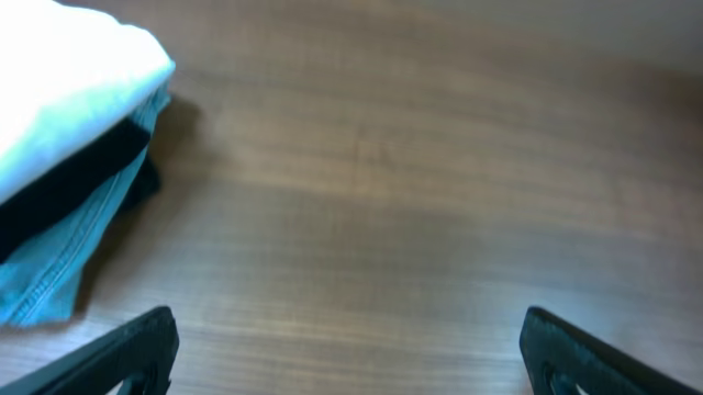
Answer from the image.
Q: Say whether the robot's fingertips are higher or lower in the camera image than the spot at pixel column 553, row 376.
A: Higher.
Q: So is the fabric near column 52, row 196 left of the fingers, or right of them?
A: Left.
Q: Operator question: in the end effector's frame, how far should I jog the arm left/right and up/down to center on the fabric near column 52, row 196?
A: 211 millimeters left; 36 millimeters down.
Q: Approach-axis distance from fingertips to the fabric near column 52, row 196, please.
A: 153 millimeters.
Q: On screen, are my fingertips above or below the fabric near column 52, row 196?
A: Below.
